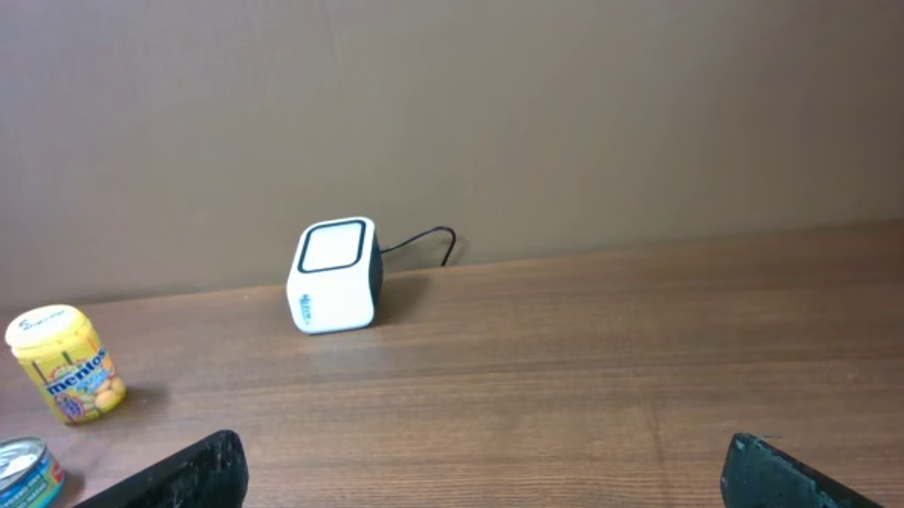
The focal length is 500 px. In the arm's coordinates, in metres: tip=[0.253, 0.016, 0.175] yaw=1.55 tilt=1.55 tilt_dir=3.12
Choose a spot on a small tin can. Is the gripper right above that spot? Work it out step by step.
Small tin can: at (28, 478)
Spot straight below the gripper: below the image
Error right in the image ≈ -0.350 m
Error up in the image ≈ 0.179 m
Image right, in the arm's axes = (cos(yaw), sin(yaw)) = (cos(1.55), sin(1.55)) = (0.021, 1.000)
Image up, in the arm's axes = (-sin(yaw), cos(yaw)) = (-1.000, 0.021)
Move = error right × image right + error up × image up = -0.350 × (0.021, 1.000) + 0.179 × (-1.000, 0.021) = (-0.186, -0.346) m
Target = tip + move = (0.253, 0.016) + (-0.186, -0.346) = (0.067, -0.330) m
Length of the move = √((-0.186)² + (-0.346)²) = 0.393 m
Lined up (within 0.02 m)? 0.393 ≥ 0.02, so no
